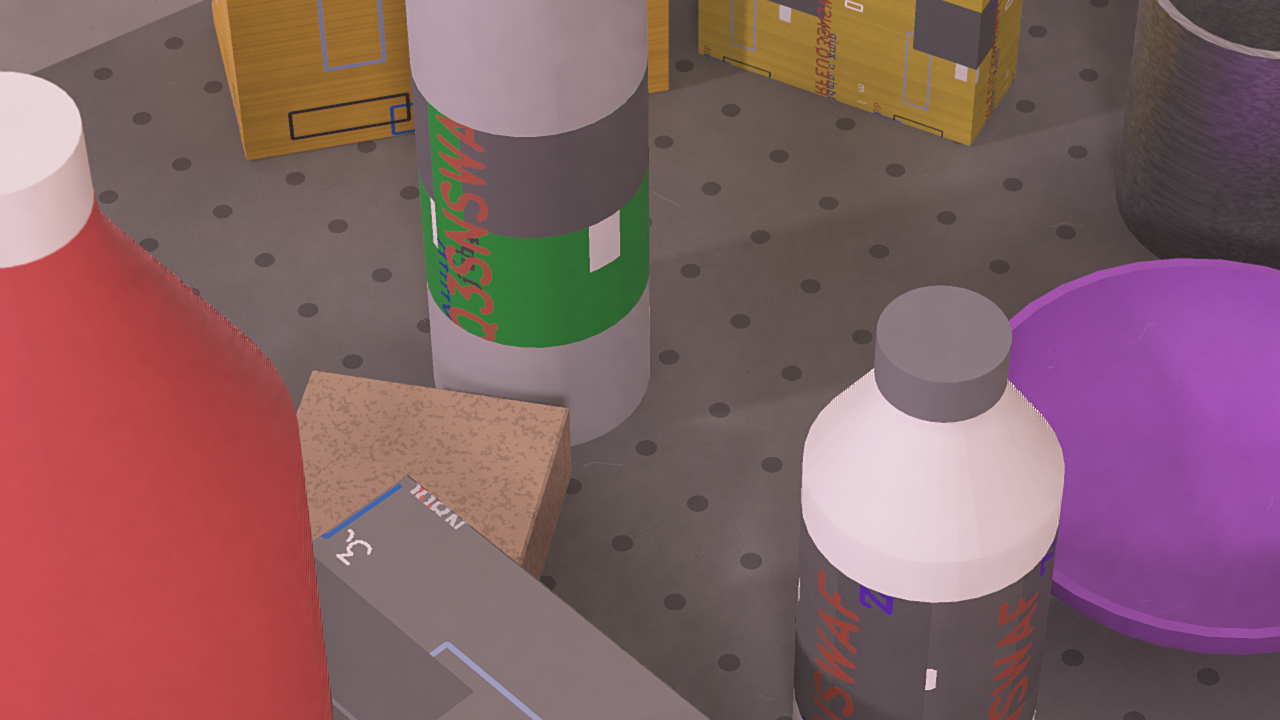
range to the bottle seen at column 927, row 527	29.9in
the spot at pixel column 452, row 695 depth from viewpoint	30.6in
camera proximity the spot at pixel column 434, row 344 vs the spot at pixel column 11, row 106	the spot at pixel column 11, row 106
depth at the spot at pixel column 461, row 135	33.1in
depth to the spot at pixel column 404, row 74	38.9in
